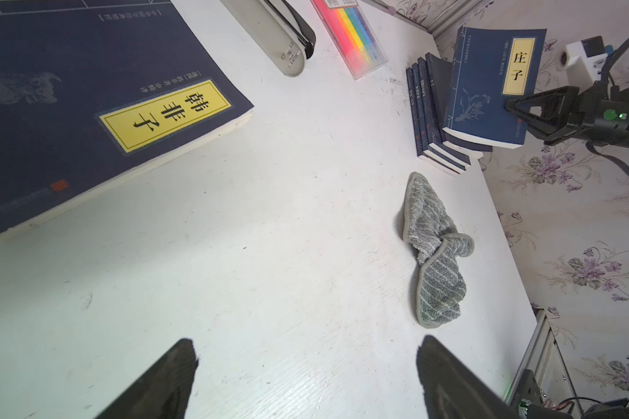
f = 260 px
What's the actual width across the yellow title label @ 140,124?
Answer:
31 millimetres.
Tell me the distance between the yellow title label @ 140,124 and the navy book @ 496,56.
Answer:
534 millimetres.
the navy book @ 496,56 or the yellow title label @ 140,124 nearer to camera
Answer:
The yellow title label.
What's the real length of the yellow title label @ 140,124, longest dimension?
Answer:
90 millimetres.
